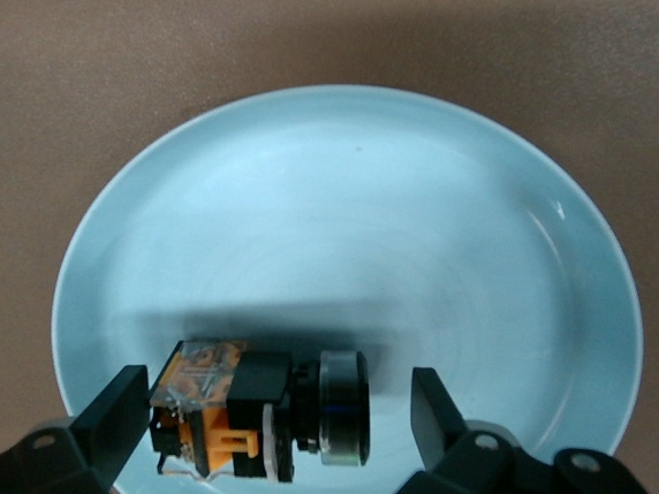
> Straight-line from the fingertips, is the light blue plate located at column 396, row 230 at most 20 centimetres away? Return a boolean.
true
> Locate the orange switch located at column 252, row 409 first; is the light blue plate located at column 396, row 230 on its left or right side in the image?
right
> is the light blue plate located at column 396, row 230 down or up from the orange switch located at column 252, row 409 in the frame
up
